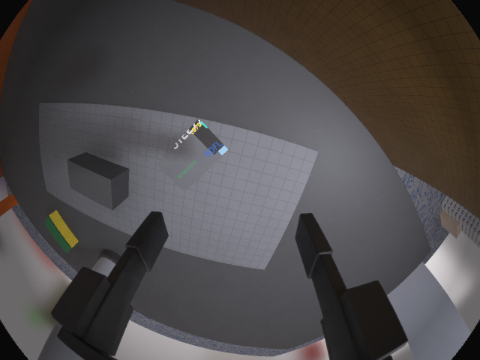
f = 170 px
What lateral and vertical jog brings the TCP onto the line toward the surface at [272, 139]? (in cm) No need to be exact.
4 cm to the right / 3 cm up
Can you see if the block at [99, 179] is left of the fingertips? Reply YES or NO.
YES
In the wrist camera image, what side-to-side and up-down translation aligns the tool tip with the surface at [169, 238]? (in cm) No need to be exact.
12 cm to the left / 13 cm down
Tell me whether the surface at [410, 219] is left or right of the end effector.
right
